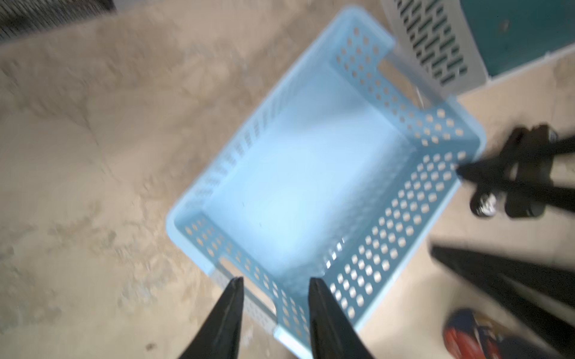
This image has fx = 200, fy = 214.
[request] How long would a straight line from the spot at pixel column 420, row 298 to the spot at pixel column 91, row 58 be? (in metres) No need to be exact.
[reply] Around 0.55 m, point to point.
[request] The spot at pixel column 241, row 346 and the spot at pixel column 380, row 268: which is further from the camera?
[reply] The spot at pixel column 241, row 346 sits farther back.
[request] Estimate, in the real 3D scene, the distance from the spot at pixel column 241, row 346 to the spot at pixel column 380, row 268. (in metres) No need to be exact.
[reply] Looks like 0.20 m.
[request] Give the depth of the spot at pixel column 91, row 58 relative to the camera. (in metres) No need to be exact.
[reply] Depth: 0.26 m.
[request] distance the spot at pixel column 108, row 293 and the spot at pixel column 269, row 263
(in metres) No need to be exact.
[reply] Around 0.20 m, point to point.
[request] how far away is the spot at pixel column 108, row 293 from the camera in this shot
(in metres) No need to be exact.
[reply] Roughly 0.25 m.
[request] Can you tell how far the spot at pixel column 420, row 298 is from the camera? (in metres) No need to be exact.
[reply] Roughly 0.29 m from the viewpoint.
[request] depth from camera for the spot at pixel column 168, row 29
(in metres) No need to be exact.
[reply] 0.27 m.
